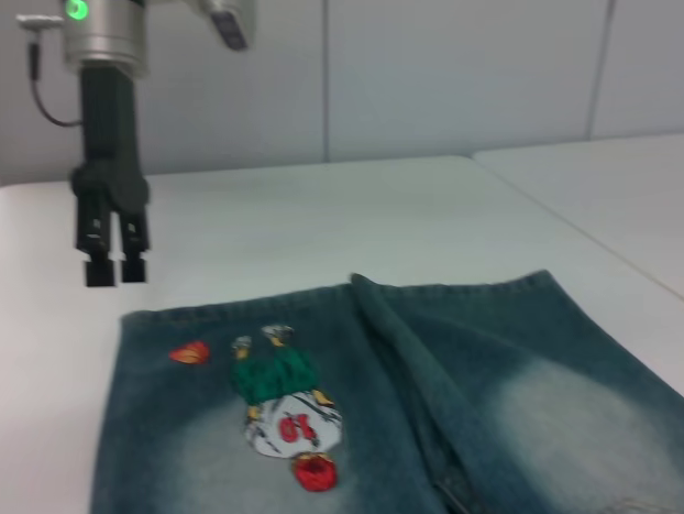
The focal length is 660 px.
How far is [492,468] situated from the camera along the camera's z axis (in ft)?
1.168

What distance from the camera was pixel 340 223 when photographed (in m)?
0.686

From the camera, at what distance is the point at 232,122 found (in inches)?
31.78

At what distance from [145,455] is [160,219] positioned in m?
0.345

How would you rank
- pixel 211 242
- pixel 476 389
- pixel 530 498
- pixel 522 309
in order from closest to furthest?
pixel 530 498 < pixel 476 389 < pixel 522 309 < pixel 211 242

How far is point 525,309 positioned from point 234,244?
0.278 m

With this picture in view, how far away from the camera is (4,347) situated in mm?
483

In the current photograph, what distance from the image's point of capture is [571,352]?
0.477 meters

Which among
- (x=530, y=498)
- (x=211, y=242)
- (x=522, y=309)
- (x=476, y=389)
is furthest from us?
(x=211, y=242)

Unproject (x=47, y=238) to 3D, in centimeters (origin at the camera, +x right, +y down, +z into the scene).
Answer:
(-28.1, -1.8, 64.6)

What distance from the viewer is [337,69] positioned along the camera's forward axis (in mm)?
805

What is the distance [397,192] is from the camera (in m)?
0.769

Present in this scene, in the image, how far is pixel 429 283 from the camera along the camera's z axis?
0.575m

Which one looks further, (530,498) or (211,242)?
(211,242)

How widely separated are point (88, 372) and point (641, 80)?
2.627 feet

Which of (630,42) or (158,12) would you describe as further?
(630,42)

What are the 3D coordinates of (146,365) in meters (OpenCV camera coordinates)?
(-0.134, 0.075, 0.461)

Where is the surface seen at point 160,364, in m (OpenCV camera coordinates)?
(-0.125, 0.074, 0.462)

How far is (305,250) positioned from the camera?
62.9 centimetres

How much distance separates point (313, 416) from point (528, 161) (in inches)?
22.25

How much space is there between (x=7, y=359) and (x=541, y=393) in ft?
1.196

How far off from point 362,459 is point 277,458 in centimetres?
4.9

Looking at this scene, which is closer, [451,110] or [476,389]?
[476,389]
